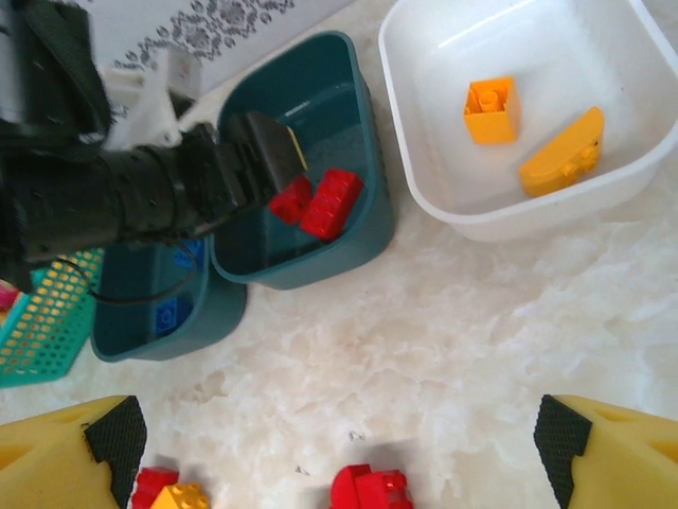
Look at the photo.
nearer item, the pale marbled table at (424, 351) vs the white tub at (477, 217)	white tub
the point at (540, 308) camera depth (inches)	10.9
distance from camera to the point at (536, 453) (inches)	9.8
the point at (575, 443) or the point at (550, 132) in front	point at (575, 443)
Distance (the point at (629, 346), the white tub at (477, 217)) (inches)	4.6
closest between the point at (629, 346) and the point at (571, 463)	point at (571, 463)
the point at (569, 71) distance from lens (inches)	12.8
estimated 3D distance, the pale marbled table at (424, 351) to the point at (540, 308) (inches)	3.4
